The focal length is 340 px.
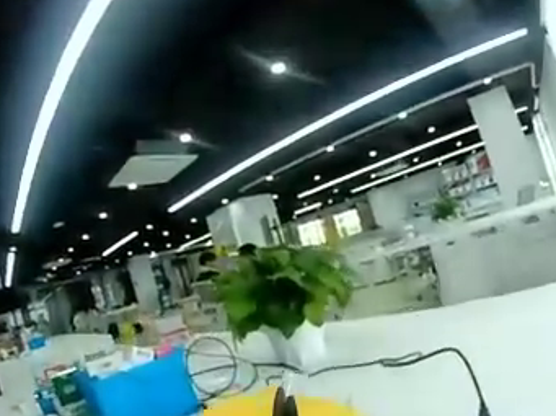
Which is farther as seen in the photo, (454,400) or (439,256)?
(439,256)

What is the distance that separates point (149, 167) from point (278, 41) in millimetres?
2248

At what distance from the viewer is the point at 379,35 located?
2907 mm

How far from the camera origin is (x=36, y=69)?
2.059 metres

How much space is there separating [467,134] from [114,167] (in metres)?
5.039

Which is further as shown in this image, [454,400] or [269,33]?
[269,33]

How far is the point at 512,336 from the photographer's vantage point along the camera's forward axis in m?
0.512

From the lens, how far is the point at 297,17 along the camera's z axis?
8.412 ft

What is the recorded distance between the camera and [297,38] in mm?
2810

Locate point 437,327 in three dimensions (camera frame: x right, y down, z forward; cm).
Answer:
(38.5, 28.7, 73.9)

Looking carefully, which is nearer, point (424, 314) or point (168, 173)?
point (424, 314)

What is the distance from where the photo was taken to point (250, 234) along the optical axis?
4.847 m

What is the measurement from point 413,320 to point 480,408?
22.56 inches

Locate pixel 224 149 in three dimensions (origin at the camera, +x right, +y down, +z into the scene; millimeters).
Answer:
(-723, -788, 4566)

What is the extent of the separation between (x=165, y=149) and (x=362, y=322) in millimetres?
3493

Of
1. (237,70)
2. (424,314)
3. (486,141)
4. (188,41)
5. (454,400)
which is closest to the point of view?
(454,400)

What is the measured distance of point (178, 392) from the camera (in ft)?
2.082

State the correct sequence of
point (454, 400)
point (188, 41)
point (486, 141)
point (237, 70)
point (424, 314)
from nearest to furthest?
point (454, 400), point (424, 314), point (188, 41), point (237, 70), point (486, 141)

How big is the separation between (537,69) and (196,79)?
4.638m

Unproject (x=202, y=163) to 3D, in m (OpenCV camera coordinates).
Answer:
(-1.056, -0.622, 4.777)

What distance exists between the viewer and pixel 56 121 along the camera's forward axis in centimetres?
286.6

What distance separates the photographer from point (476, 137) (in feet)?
15.034

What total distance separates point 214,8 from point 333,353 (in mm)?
2456
